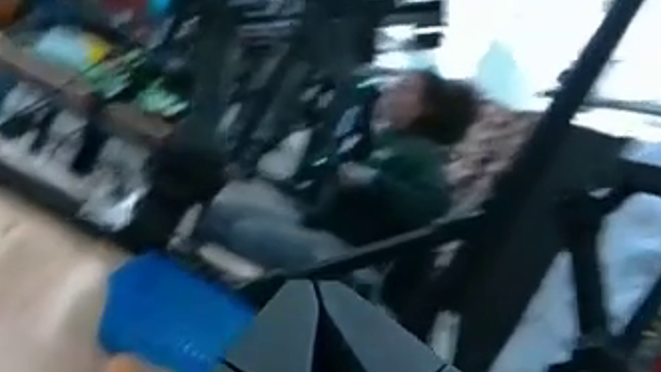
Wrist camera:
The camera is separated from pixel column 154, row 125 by 1.760 m.
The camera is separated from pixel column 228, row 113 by 0.748 m.
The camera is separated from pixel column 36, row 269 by 0.575 m.
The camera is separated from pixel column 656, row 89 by 4.487 m.
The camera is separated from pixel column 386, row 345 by 0.080 m.
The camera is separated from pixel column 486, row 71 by 4.601 m.
